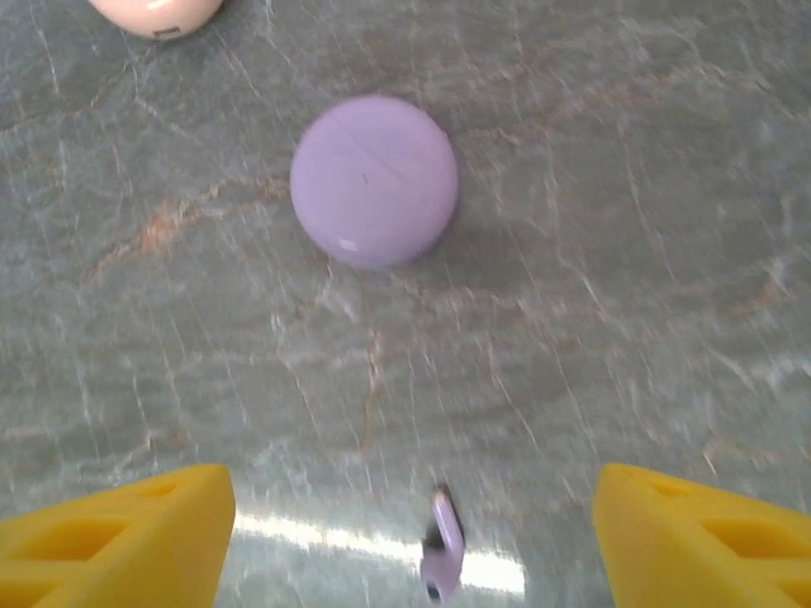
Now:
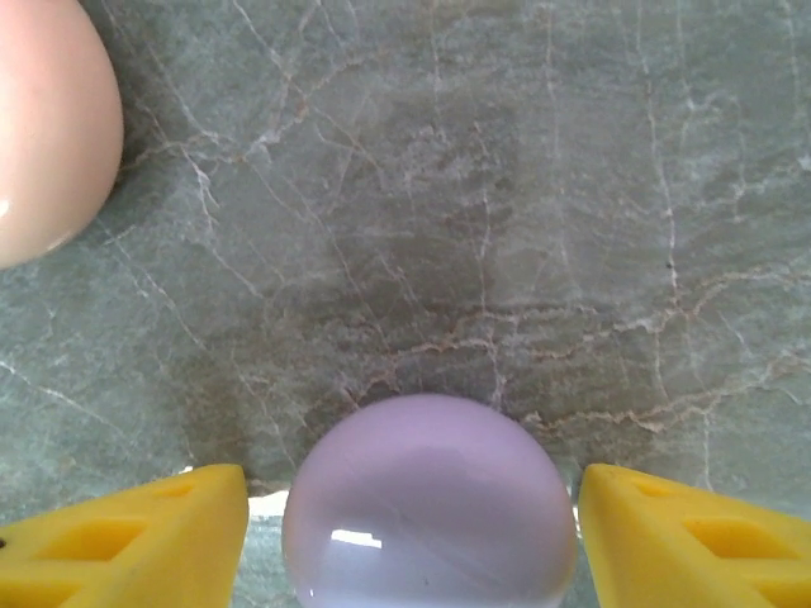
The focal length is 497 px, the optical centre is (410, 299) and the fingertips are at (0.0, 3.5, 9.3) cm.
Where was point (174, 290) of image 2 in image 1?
[246, 63]
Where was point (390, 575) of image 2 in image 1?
[346, 171]
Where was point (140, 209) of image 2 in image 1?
[234, 19]
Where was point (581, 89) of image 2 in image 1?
out of view
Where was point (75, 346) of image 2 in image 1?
[190, 97]
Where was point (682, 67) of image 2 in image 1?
out of view
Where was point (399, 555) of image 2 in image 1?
[352, 159]
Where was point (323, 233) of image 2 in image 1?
[327, 28]
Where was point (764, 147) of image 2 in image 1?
out of view
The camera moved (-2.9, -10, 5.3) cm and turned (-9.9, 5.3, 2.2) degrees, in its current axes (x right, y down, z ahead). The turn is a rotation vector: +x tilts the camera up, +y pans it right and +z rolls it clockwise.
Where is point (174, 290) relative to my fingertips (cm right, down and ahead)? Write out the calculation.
Match in image 1: (246, 63)
Lens distortion: small
With the camera's turn undone = (246, 63) rotated by (9.9, -5.3, -2.2) degrees = (160, -57)
Parallax in y = -57 − 290 = -347 px
Pixels from centre = -57 − 299 = -356 px
Depth = (focal length × move down − pixels from centre × move ahead) / parallax = (497 × (-10) − (-356) × 5.3) / (-347) = (-4970 − (-1886.8)) / (-347) = -3083.2 / (-347) = 8.9 cm
Right of the camera = (x − centre x) × depth / focal length = (174 − 410) × 8.9 / 497 = -4.2 cm
Down from the camera = (y − centre y) × depth / focal length = (290 − 299) × 8.9 / 497 = -0.2 cm
Offset = (right, down, depth) − fingertips = (-4.2, -0.2, 8.9) − (0.0, 3.5, 9.3) = (-4.2, -3.7, -0.4) cm
If I closed now, would that point be between the fingertips? no
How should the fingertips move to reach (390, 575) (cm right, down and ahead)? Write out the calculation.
Match in image 1: (346, 171)
Lens distortion: small
With the camera's turn undone = (346, 171) rotated by (9.9, -5.3, -2.2) degrees = (286, 75)
Parallax in y = 75 − 575 = -500 px
Pixels from centre = 75 − 299 = -224 px
Depth = (focal length × move down − pixels from centre × move ahead) / parallax = (497 × (-10) − (-224) × 5.3) / (-500) = (-4970 − (-1187.2)) / (-500) = -3782.8 / (-500) = 7.6 cm
Right of the camera = (x − centre x) × depth / focal length = (390 − 410) × 7.6 / 497 = -0.3 cm
Down from the camera = (y − centre y) × depth / focal length = (575 − 299) × 7.6 / 497 = 4.2 cm
Offset = (right, down, depth) − fingertips = (-0.3, 4.2, 7.6) − (0.0, 3.5, 9.3) = (-0.3, 0.7, -1.7) cm
If I closed now, would that point be between the fingertips? yes
